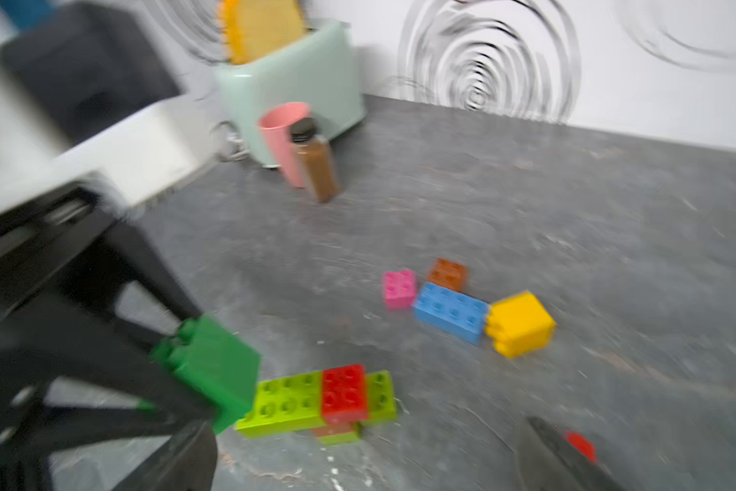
- Along the image's horizontal axis, which side of the jaws does the blue brick seen at (443, 307) fall on?
- right
- From the viewpoint of the camera, is the pink brick seen at (397, 281) to the right or left of the yellow brick seen at (520, 323)?
- left
